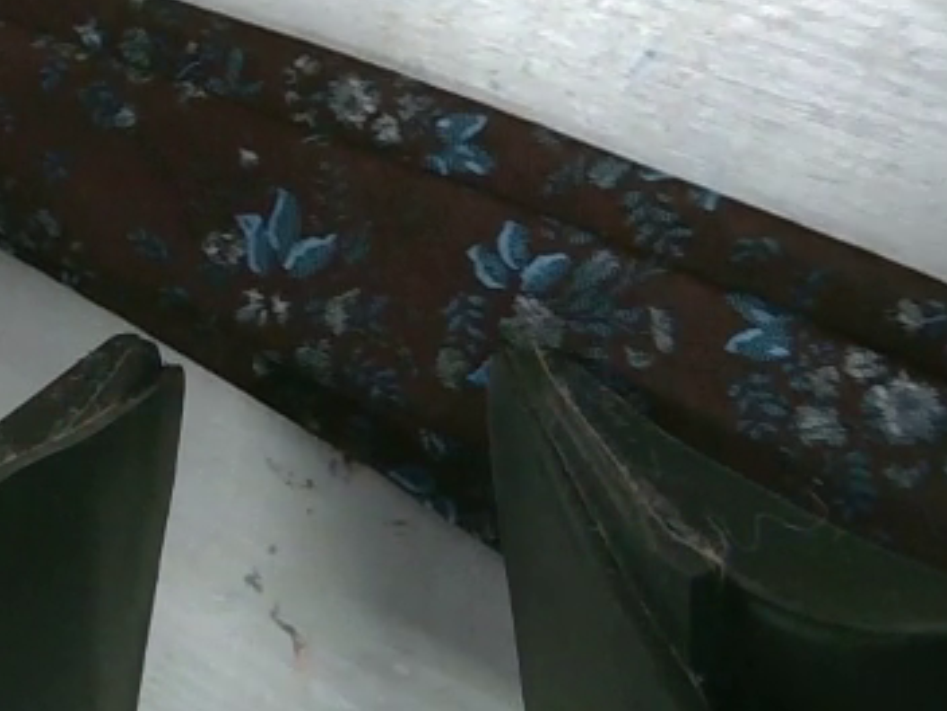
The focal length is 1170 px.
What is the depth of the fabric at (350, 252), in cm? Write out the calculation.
Physical size ~ 5.2 cm
Endpoints: (289, 413), (416, 81)
Size in the image = sqrt((416 - 289)**2 + (413 - 81)**2) = 355 px
Distance = focal length * physical size / size in the image = 1170 * 5.2 / 355 = 17.1 cm
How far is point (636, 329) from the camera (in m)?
0.146
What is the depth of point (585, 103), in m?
0.158
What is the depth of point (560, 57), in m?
0.160
